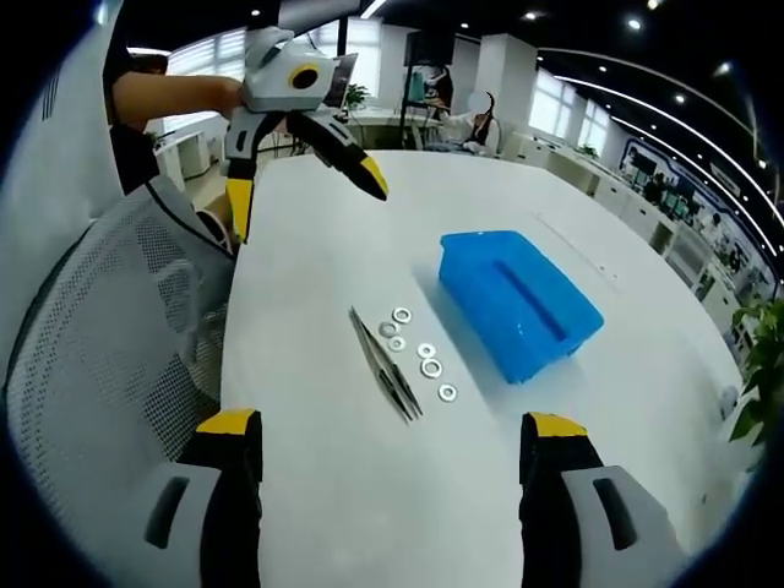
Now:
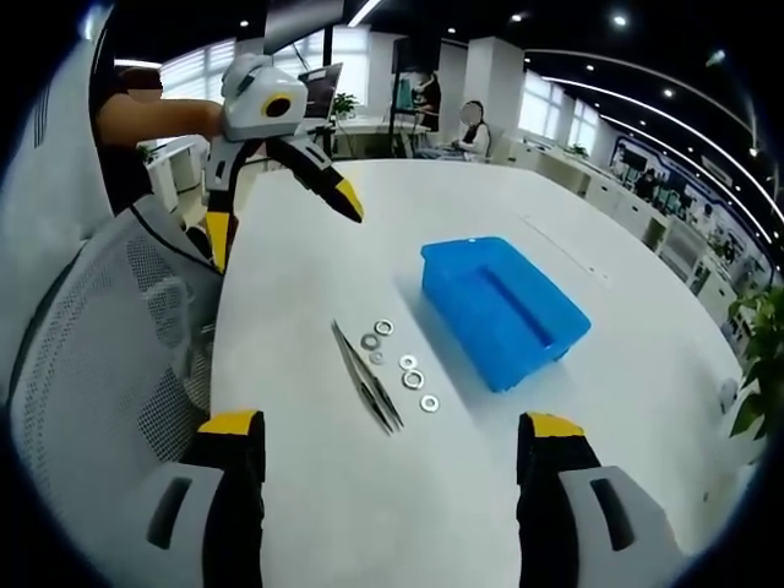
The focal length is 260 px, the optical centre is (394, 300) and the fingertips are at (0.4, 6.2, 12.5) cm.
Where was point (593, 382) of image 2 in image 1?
[603, 379]
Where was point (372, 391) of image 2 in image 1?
[391, 378]
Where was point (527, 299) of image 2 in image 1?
[542, 294]
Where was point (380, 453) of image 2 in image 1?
[395, 442]
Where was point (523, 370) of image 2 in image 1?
[538, 363]
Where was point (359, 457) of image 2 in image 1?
[376, 445]
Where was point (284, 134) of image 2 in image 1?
[307, 108]
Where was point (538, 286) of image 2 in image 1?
[553, 281]
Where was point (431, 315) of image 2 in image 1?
[449, 305]
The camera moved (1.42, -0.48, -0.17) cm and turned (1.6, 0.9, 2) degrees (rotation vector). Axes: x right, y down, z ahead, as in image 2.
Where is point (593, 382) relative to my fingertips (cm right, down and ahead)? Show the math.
Match in image 1: (603, 379)
Lens distortion: too large to triangulate
Depth ≈ 21.5 cm
Right of the camera ≈ 22.1 cm
Down from the camera ≈ 9.2 cm
Offset = (right, down, depth) - fingertips = (22.1, 9.2, 21.5) - (0.4, 6.2, 12.5) = (21.7, 3.0, 9.0) cm
Would closing now pinch that exact spot? no
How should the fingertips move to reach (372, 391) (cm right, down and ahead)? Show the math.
Match in image 1: (391, 378)
Lens distortion: small
With the camera's turn undone = (391, 378) rotated by (-1.6, -0.9, -2) degrees = (390, 386)
Disparity in x = 390 - 372 = 18 px
Pixels from centre = 390 - 394 = -4 px
Depth = (focal length × move right - pixels from centre × move ahead) / disparity = (260 × 1.42 - (-4) × (-0.17)) / 18 = (369.2 - 0.68) / 18 = 368.52 / 18 = 20.5 cm
Right of the camera ≈ -1.8 cm
Down from the camera ≈ 7.5 cm
Offset = (right, down, depth) - fingertips = (-1.8, 7.5, 20.5) - (0.4, 6.2, 12.5) = (-2.2, 1.3, 8.0) cm
Would closing now pinch that exact spot? no
